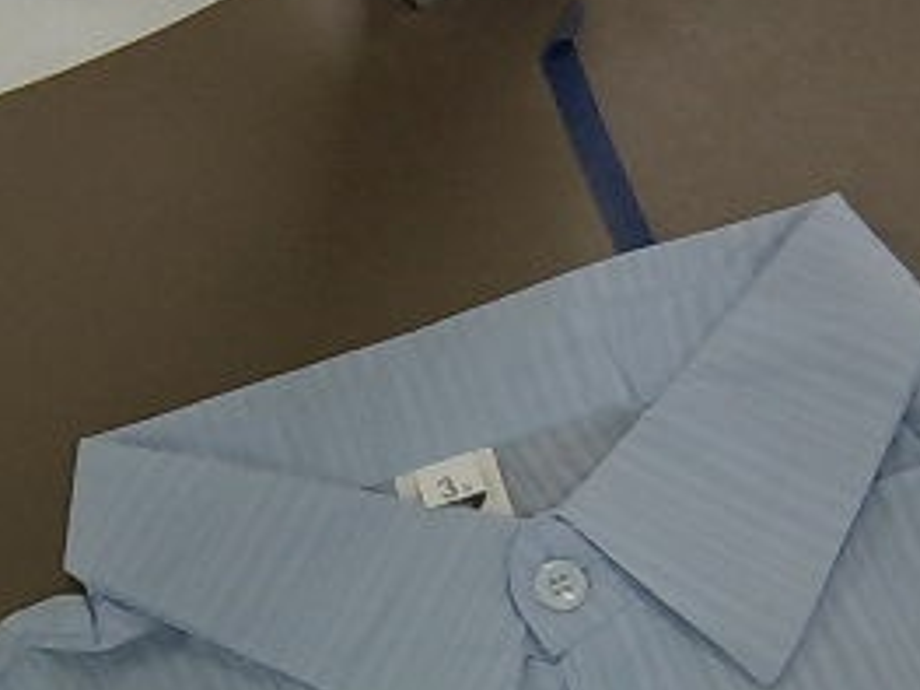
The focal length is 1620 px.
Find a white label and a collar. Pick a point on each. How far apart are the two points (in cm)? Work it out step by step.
White label: pixel (466, 481), depth ≈ 40.4 cm
Collar: pixel (760, 341), depth ≈ 39.7 cm
Difference across the image ≈ 7.9 cm
Depth difference = 40.4 - 39.7 = 0.7 cm
Distance = sqrt(difference across the image^2 + depth difference^2) = sqrt(7.9^2 + 0.7^2) = 7.9 cm
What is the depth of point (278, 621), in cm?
39.8
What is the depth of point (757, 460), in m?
0.387
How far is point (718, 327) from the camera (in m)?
0.402
